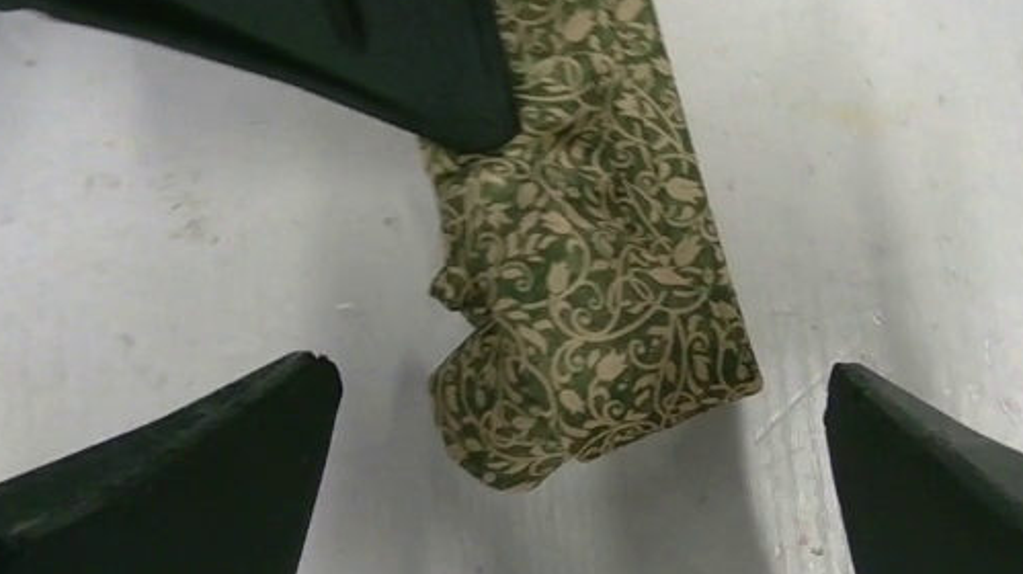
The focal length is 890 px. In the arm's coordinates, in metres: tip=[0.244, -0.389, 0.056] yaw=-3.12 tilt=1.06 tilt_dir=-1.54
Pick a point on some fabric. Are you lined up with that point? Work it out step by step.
Fabric: at (583, 277)
Spot straight below the gripper: (577, 380)
Offset right in the picture ≈ 0.000 m
Offset up in the picture ≈ 0.019 m
Picture right, in the arm's axes = (cos(yaw), sin(yaw)) = (cos(-3.12), sin(-3.12)) = (-1.000, -0.022)
Picture up, in the arm's axes = (-sin(yaw), cos(yaw)) = (0.022, -1.000)
Move = offset right × picture right + offset up × picture up = 0.000 × (-1.000, -0.022) + 0.019 × (0.022, -1.000) = (0.000, -0.019) m
Goal = tip + move = (0.244, -0.389) + (0.000, -0.019) = (0.244, -0.408) m
Distance to move = √(0.000² + (-0.019)²) = 0.019 m
Lined up (within 0.02 m)? 0.019 < 0.02, so yes
